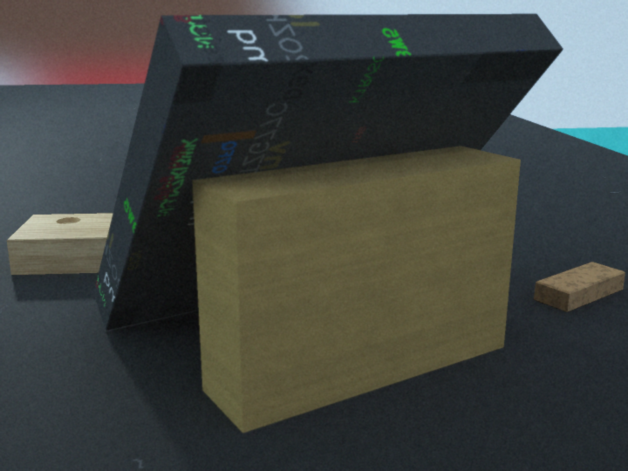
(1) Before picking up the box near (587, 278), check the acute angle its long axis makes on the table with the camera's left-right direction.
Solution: 37°
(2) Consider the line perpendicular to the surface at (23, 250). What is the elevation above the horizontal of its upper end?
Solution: 0°
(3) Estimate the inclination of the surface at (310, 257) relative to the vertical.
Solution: 0°
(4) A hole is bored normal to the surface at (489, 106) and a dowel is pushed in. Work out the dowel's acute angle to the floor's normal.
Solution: 49°
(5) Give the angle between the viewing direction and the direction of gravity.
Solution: 72°
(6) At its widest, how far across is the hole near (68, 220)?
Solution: 0.6in
